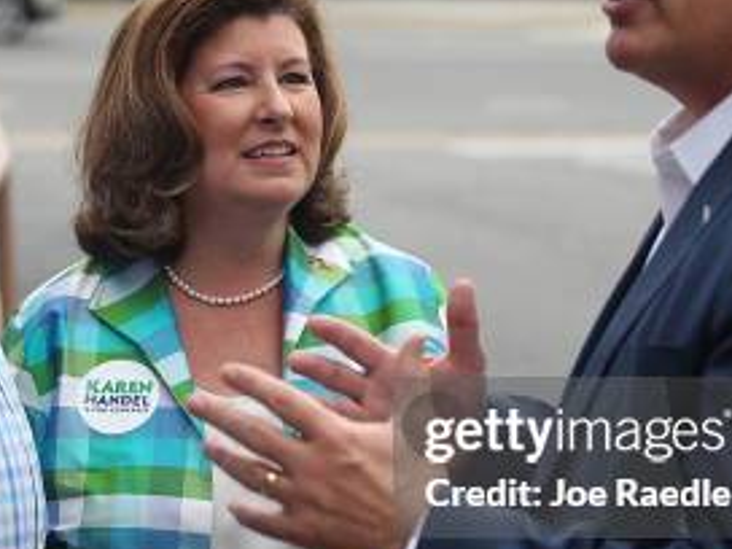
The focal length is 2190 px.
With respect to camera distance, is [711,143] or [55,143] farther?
[55,143]

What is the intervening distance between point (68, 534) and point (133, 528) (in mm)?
85

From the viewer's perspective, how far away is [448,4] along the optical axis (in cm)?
3931

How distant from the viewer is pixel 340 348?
2.21 metres

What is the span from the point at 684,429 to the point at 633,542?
0.11 metres

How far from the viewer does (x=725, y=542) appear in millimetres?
1934

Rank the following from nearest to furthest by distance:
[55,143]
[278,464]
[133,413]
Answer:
[278,464] < [133,413] < [55,143]

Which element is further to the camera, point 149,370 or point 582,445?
point 149,370

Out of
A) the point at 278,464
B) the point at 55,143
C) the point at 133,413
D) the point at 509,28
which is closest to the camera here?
the point at 278,464

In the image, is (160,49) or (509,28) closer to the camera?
(160,49)

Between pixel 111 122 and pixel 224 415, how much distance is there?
1059 mm

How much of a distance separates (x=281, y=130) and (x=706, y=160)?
2.97 feet

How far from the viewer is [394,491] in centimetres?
206

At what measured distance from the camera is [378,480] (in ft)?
6.76

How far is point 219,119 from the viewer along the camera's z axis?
299 centimetres

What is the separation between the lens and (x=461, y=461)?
2140mm

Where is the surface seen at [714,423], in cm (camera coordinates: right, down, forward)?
(31, 13, 197)

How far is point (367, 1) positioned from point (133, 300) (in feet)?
119

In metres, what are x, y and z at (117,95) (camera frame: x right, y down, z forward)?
(-0.35, -0.25, 3.05)

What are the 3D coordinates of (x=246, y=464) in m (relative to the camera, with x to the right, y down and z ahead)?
(-0.12, 0.18, 2.11)

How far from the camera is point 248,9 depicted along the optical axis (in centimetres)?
304

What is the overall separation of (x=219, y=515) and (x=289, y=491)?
2.49 ft

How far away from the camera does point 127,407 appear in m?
2.85
